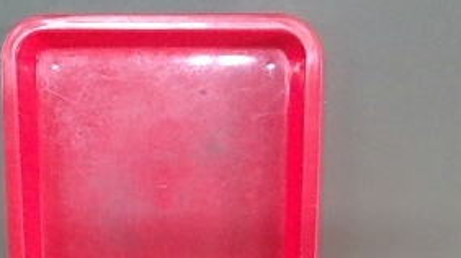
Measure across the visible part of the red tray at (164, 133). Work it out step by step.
Real span ≈ 26.5 cm
Edge pixels: (8, 207), (317, 207)
Span in the image = 317 − 8 = 309 px
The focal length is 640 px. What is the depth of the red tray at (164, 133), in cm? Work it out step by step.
Depth = focal length × real span ÷ span in the image = 640 × 26.5 ÷ 309 = 54.9 cm
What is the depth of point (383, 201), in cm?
56.4
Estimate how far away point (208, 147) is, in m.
0.561
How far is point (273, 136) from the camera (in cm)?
55.8
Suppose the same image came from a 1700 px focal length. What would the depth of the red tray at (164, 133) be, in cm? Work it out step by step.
Depth = focal length × real span ÷ span in the image = 1700 × 26.5 ÷ 309 = 145.8 cm
